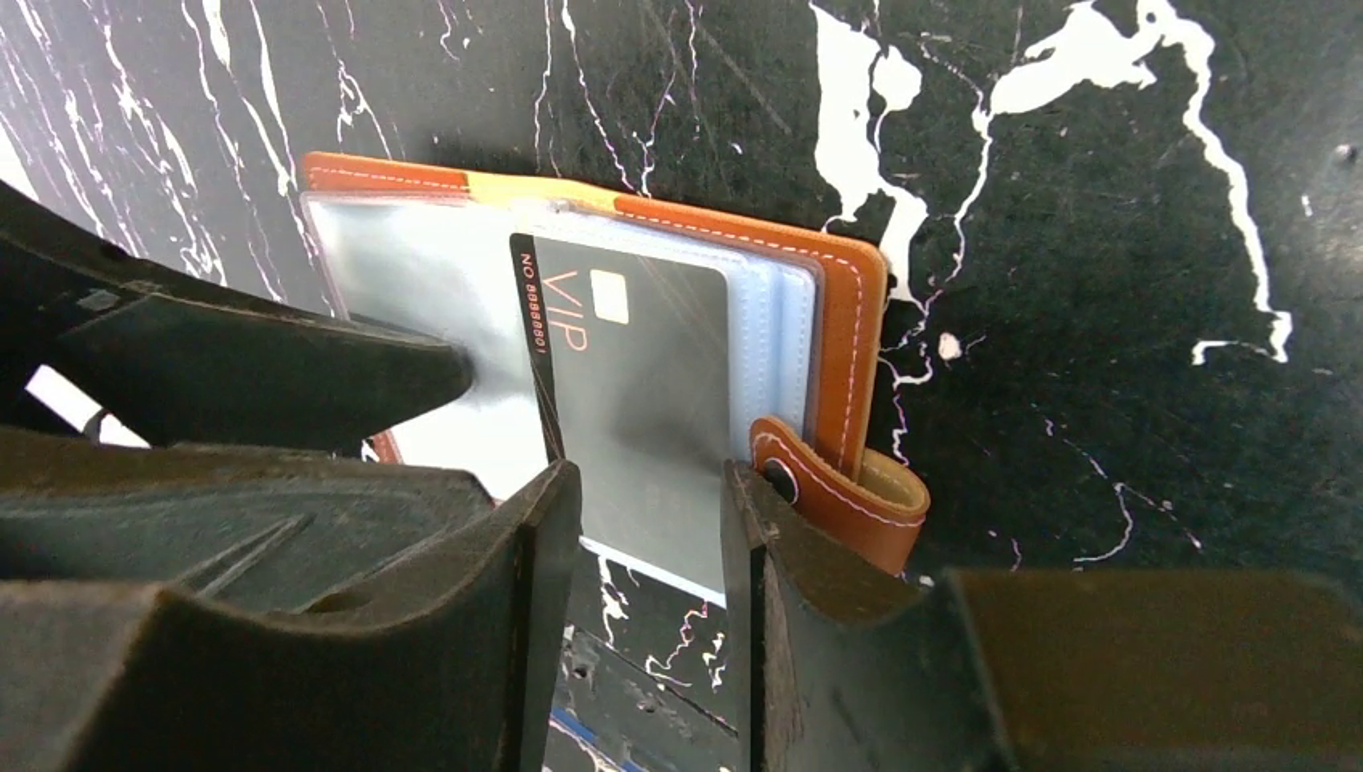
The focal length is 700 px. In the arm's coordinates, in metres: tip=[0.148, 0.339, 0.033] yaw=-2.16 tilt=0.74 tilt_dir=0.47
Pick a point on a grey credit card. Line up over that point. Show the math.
Grey credit card: pixel (622, 312)
Going straight down, the gripper lands at: (677, 452)
Offset right in the image ~ -0.013 m
Offset up in the image ~ 0.031 m
Image right, in the arm's axes = (cos(yaw), sin(yaw)) = (cos(-2.16), sin(-2.16)) = (-0.556, -0.831)
Image up, in the arm's axes = (-sin(yaw), cos(yaw)) = (0.831, -0.556)
Move = offset right * image right + offset up * image up = -0.013 * (-0.556, -0.831) + 0.031 * (0.831, -0.556) = (0.033, -0.006) m
Goal = tip + move = (0.148, 0.339) + (0.033, -0.006) = (0.181, 0.333) m
Distance to move = sqrt(0.033**2 + (-0.006)**2) = 0.034 m
Already lined up (within 0.02 m)? 0.034 >= 0.02, so no
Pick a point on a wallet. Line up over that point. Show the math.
Wallet: pixel (854, 491)
Going straight down, the gripper lands at: (677, 452)
Offset right in the image ~ 0.043 m
Offset up in the image ~ 0.012 m (measured in the arm's xy plane; from this camera angle, the point appears below the landing spot)
Image right, in the arm's axes = (cos(yaw), sin(yaw)) = (cos(-2.16), sin(-2.16)) = (-0.556, -0.831)
Image up, in the arm's axes = (-sin(yaw), cos(yaw)) = (0.831, -0.556)
Move = offset right * image right + offset up * image up = 0.043 * (-0.556, -0.831) + 0.012 * (0.831, -0.556) = (-0.014, -0.042) m
Goal = tip + move = (0.148, 0.339) + (-0.014, -0.042) = (0.134, 0.297) m
Distance to move = sqrt((-0.014)**2 + (-0.042)**2) = 0.044 m
Already lined up (within 0.02 m)? 0.044 >= 0.02, so no
